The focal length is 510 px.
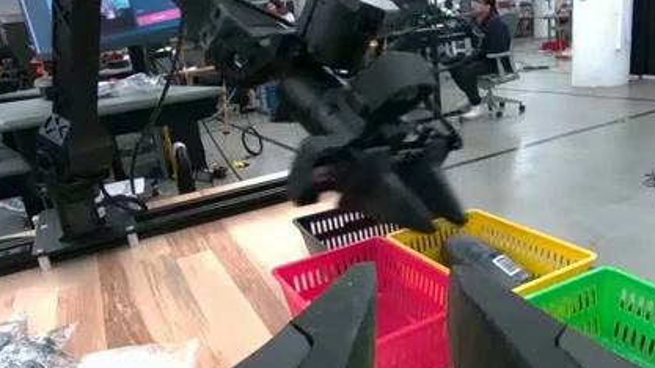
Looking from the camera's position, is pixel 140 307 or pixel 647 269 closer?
pixel 140 307

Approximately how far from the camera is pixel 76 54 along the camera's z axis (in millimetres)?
604

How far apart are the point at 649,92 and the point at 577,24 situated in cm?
109.4

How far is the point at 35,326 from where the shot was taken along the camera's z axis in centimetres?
52.8

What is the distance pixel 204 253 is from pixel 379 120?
0.334m

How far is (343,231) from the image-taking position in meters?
0.588

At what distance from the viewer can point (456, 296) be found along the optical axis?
0.304 ft

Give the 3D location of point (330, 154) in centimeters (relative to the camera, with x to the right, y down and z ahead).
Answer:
(0.3, -2.1, 36.7)

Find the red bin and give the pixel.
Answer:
(385, 301)

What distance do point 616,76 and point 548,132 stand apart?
4.168ft

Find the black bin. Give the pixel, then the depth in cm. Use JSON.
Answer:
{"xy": [330, 228], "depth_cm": 58.3}

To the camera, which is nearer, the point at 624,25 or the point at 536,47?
the point at 624,25

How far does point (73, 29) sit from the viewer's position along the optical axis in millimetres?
587

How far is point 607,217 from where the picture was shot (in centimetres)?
258.6

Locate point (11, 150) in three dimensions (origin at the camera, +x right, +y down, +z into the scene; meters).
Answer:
(-0.648, -0.069, 1.093)

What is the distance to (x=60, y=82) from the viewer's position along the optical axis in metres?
0.627

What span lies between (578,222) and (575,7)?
309.4 cm

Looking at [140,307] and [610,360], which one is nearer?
[610,360]

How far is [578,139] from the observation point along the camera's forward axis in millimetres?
4057
